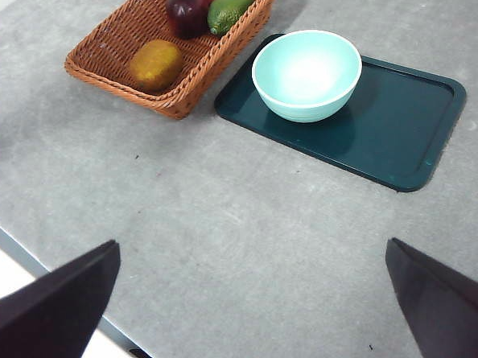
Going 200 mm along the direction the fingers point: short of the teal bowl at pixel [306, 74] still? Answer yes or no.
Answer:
Yes.
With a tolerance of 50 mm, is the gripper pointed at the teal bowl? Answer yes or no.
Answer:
No.
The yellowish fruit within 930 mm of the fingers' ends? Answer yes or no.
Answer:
Yes.
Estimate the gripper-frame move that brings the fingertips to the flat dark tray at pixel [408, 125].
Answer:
172 mm right / 34 mm down / 288 mm forward.
